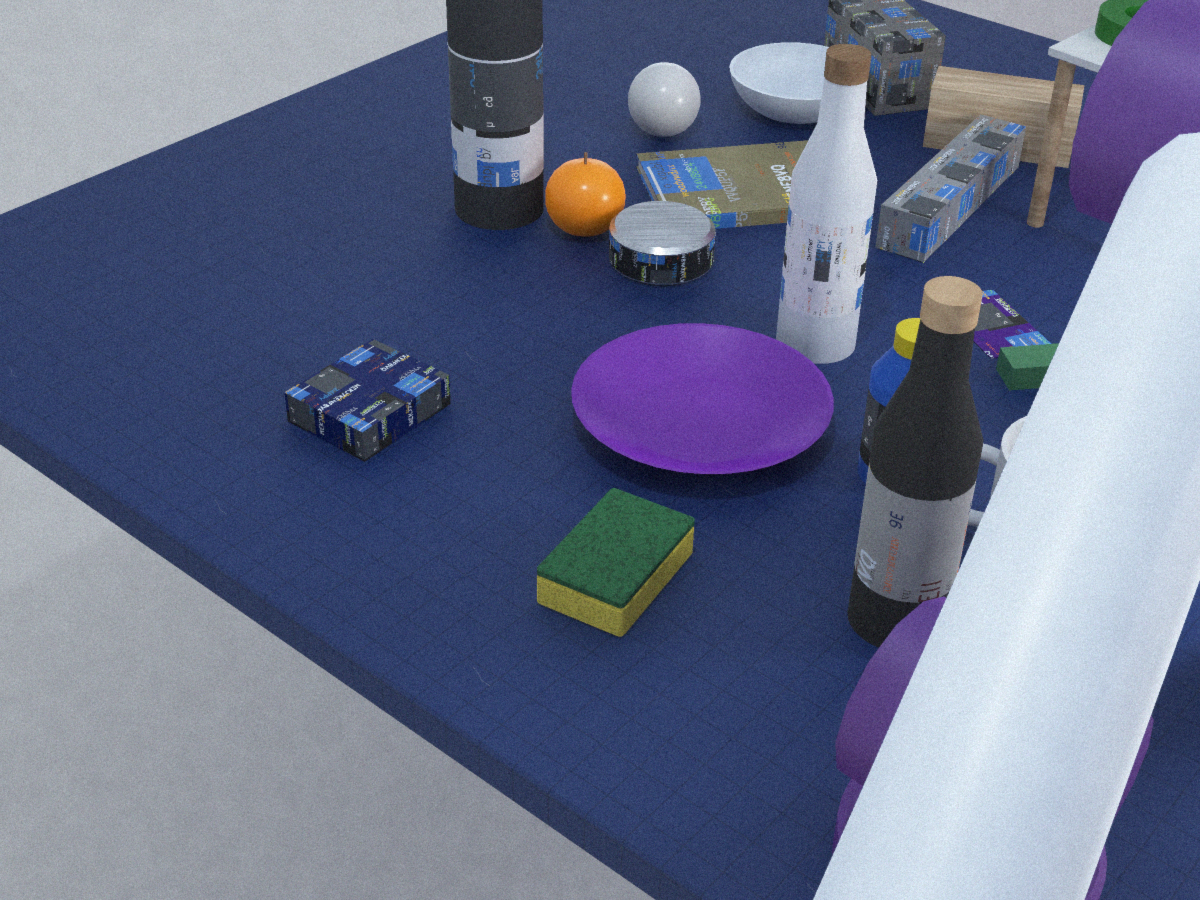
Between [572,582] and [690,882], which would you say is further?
[572,582]

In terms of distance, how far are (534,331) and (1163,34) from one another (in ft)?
2.103

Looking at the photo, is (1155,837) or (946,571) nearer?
(1155,837)

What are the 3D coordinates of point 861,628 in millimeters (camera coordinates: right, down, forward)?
(156, 106, 962)

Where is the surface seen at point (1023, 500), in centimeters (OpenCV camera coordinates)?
(14.8, 1.8, 56.4)

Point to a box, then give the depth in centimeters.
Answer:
(892, 49), 150.2 centimeters

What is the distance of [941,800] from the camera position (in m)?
0.502

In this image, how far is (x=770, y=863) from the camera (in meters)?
0.831

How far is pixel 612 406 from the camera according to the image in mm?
1137

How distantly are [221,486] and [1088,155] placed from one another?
0.622 metres

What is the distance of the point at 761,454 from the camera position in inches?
43.14

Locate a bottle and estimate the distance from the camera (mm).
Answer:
[920,470], 876 mm

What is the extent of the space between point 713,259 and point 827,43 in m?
0.420

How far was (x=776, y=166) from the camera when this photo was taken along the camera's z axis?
4.670ft

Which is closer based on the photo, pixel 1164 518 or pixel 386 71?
pixel 1164 518

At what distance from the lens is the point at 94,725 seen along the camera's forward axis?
1.984 meters

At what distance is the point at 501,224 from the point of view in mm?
1350

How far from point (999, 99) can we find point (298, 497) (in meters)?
0.755

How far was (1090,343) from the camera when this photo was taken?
59.6 cm
